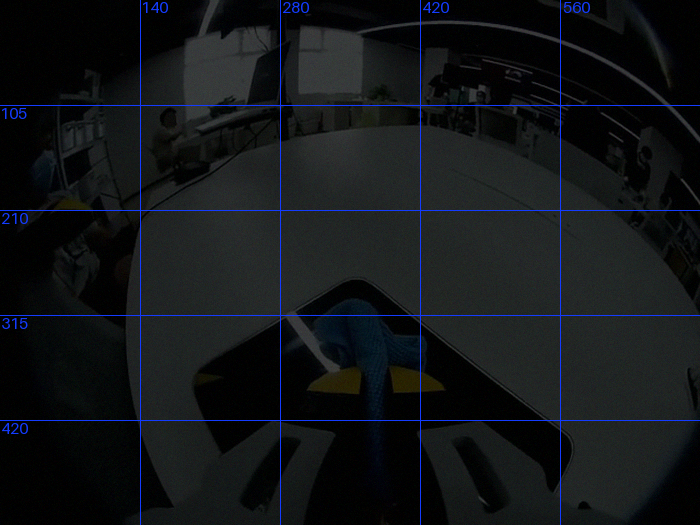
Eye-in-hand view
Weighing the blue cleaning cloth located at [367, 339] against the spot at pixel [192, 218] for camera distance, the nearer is the blue cleaning cloth located at [367, 339].
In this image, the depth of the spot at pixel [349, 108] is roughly 394.3 cm.
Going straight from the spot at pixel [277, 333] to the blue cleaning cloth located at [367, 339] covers 6.7 cm.
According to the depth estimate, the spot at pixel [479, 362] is 13.1 cm from the camera.
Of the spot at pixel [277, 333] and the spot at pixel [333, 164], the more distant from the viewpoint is the spot at pixel [333, 164].
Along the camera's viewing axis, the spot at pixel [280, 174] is 37.0 cm out.
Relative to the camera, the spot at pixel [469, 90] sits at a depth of 293.6 cm.
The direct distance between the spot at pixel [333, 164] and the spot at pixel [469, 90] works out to 433.6 cm.
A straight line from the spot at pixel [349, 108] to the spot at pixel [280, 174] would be 470.0 cm long.
